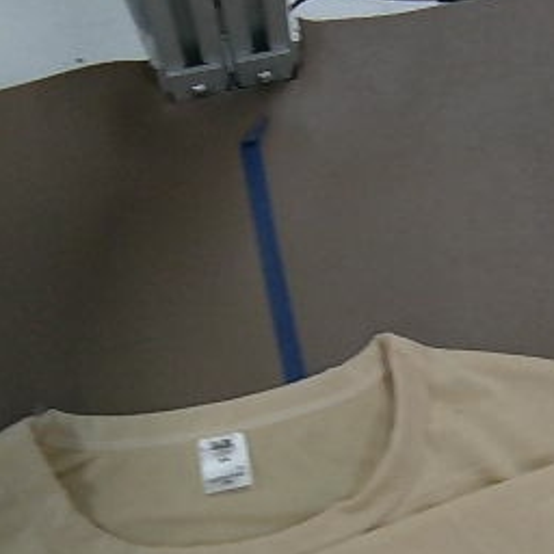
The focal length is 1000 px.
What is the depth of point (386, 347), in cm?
45.8
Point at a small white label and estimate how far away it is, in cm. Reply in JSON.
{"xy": [226, 464], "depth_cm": 43.7}
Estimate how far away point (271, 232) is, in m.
0.473
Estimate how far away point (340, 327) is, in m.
0.460
